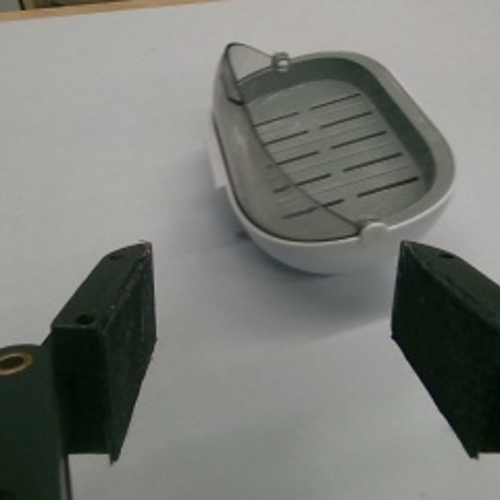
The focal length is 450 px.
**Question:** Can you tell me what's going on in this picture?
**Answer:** Two dark gripper fingers are held open over a pale surface, with a grey and white slotted container with a clear lid just beyond them.

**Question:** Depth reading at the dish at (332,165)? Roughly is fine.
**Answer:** Estimated at 20 cm.

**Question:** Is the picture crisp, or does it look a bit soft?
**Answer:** A bit soft and grainy.

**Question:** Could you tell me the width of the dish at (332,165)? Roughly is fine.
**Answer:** Somewhere near 10 cm.

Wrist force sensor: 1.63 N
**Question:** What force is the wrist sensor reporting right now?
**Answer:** The wrist sensor is reporting 1.63 N.

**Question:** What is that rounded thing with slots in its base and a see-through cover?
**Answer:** It looks like a soap dish with a clear flip-up lid.

